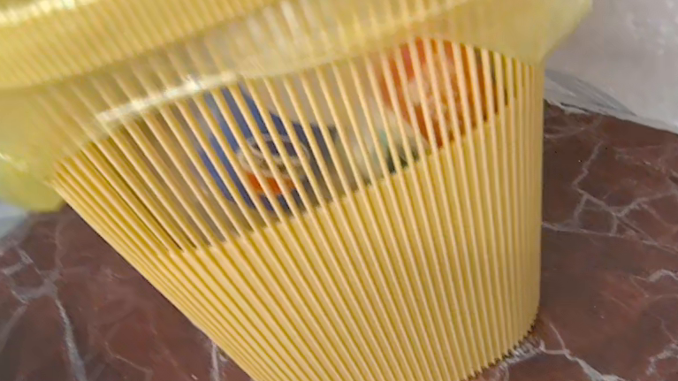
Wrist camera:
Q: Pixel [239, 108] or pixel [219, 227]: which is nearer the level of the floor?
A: pixel [219, 227]
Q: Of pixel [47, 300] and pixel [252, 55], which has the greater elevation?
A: pixel [252, 55]
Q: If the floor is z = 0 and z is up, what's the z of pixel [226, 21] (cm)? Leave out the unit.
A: 28.3
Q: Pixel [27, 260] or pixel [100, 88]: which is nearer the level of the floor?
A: pixel [27, 260]
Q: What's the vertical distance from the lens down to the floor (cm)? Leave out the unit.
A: 35.9
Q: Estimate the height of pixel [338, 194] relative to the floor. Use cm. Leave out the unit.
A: 20.4
